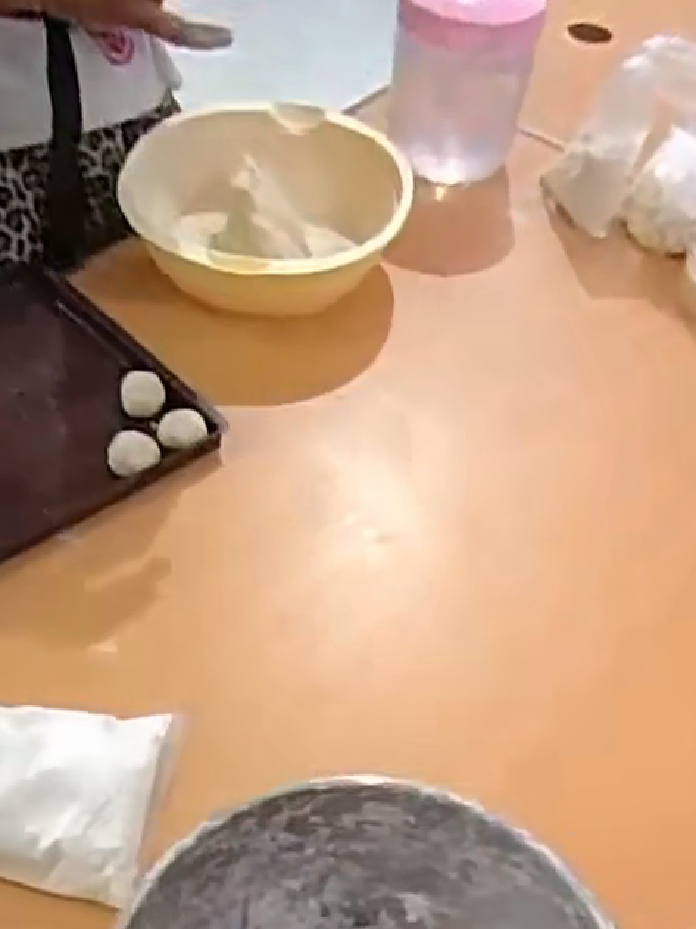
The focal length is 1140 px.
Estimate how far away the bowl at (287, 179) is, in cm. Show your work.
Opposite edges: (117, 198), (414, 198)
True size: about 23.2 cm
Size in pixels = 414 - 117 = 297 px
Depth = focal length * true size / size in pixels = 1140 * 23.2 / 297 = 89.1 cm
